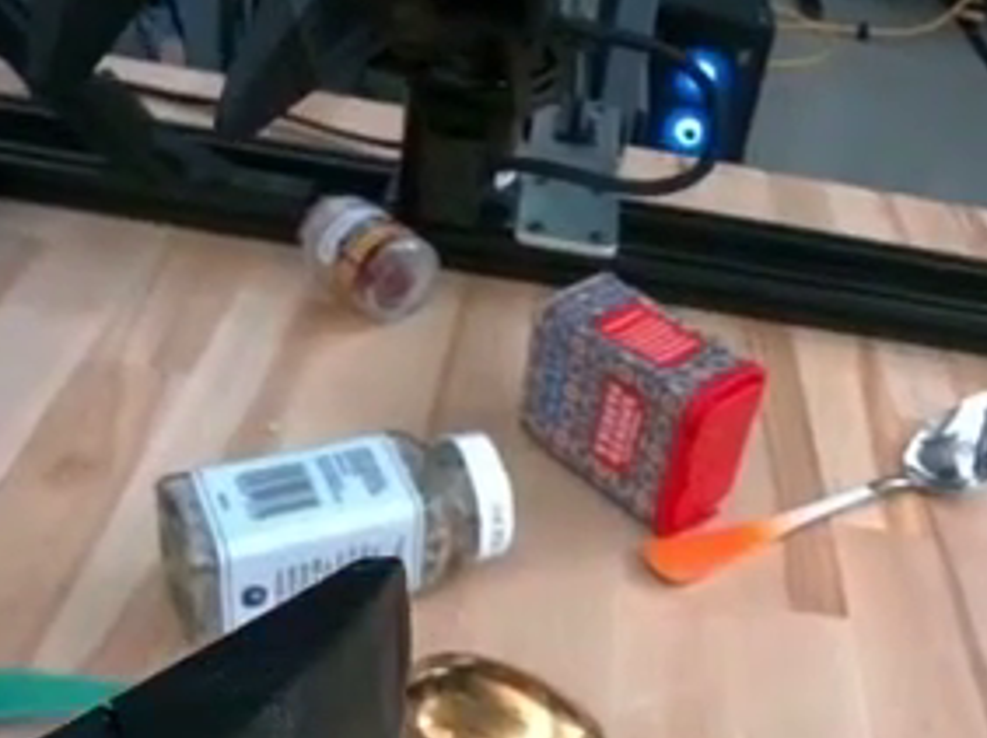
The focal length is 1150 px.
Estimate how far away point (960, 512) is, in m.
0.49
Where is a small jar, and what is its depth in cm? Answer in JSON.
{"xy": [302, 512], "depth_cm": 35.1}
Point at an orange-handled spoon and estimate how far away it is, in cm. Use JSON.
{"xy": [974, 442], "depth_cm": 48.8}
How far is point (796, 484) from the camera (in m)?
0.48
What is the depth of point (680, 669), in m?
0.39
